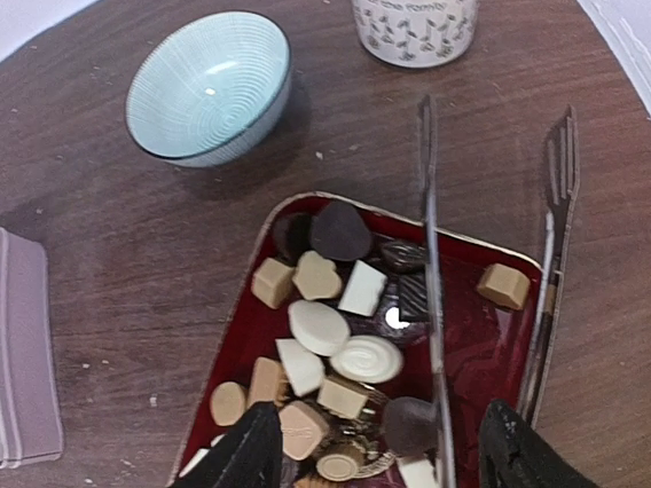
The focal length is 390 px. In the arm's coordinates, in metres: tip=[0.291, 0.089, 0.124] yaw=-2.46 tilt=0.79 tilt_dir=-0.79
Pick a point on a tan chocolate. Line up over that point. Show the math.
Tan chocolate: at (502, 284)
Where the gripper would land: (399, 387)
Offset right in the image ~ 0.055 m
Offset up in the image ~ 0.051 m
Image right, in the arm's axes = (cos(yaw), sin(yaw)) = (cos(-2.46), sin(-2.46)) = (-0.777, -0.630)
Image up, in the arm's axes = (-sin(yaw), cos(yaw)) = (0.630, -0.777)
Move = offset right * image right + offset up * image up = 0.055 * (-0.777, -0.630) + 0.051 * (0.630, -0.777) = (-0.011, -0.074) m
New position = tip + move = (0.291, 0.089) + (-0.011, -0.074) = (0.280, 0.015) m
Distance to move = sqrt((-0.011)**2 + (-0.074)**2) = 0.075 m
Lined up before the move (within 0.02 m)? 0.075 >= 0.02, so no
